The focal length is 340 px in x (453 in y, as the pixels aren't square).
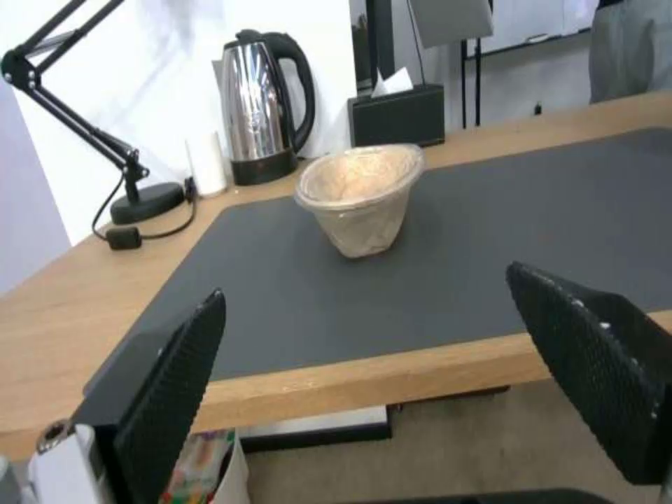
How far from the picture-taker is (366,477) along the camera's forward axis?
1.077m

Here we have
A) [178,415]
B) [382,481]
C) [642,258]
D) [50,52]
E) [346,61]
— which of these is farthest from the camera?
[382,481]

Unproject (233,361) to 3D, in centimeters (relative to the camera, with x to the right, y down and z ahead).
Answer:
(-8.6, 6.5, 28.6)

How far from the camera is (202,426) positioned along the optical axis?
0.855 feet

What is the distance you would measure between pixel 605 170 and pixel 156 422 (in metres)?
0.579

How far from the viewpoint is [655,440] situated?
0.070 metres

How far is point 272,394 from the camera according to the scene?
0.828ft

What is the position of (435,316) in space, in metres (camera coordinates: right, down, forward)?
(0.083, 0.036, 0.285)

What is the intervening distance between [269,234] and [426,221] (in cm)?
22.0

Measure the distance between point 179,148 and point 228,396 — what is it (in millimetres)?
769

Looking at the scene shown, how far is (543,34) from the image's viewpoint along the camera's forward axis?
2592mm

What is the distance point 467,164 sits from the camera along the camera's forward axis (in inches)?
23.43

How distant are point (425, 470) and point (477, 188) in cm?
81.8

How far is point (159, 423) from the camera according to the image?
74 mm

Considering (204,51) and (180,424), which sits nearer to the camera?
(180,424)

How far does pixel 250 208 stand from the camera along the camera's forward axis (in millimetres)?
611

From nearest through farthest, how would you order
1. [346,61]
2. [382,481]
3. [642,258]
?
1. [642,258]
2. [346,61]
3. [382,481]

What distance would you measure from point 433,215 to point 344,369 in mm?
253

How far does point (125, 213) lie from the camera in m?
0.685

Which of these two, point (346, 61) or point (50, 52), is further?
point (346, 61)

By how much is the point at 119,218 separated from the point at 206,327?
0.723 m

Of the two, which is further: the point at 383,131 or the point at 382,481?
the point at 382,481

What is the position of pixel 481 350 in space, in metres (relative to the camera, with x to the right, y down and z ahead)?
(0.105, 0.049, 0.245)
